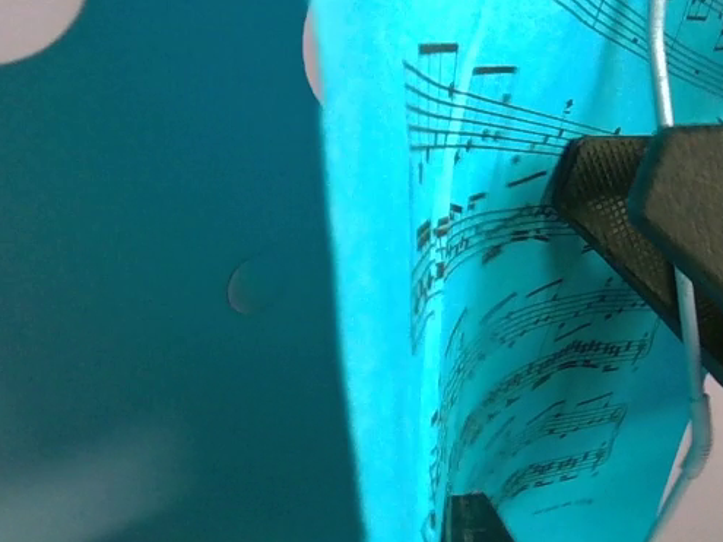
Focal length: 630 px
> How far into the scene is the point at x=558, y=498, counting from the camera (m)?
0.185 m.
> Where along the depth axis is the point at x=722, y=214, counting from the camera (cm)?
8.9 cm.
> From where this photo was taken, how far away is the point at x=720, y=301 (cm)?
9.1 cm.
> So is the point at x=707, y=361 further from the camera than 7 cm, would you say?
Yes.
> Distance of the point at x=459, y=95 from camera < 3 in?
No.
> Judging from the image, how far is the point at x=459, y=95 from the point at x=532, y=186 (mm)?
31 mm.
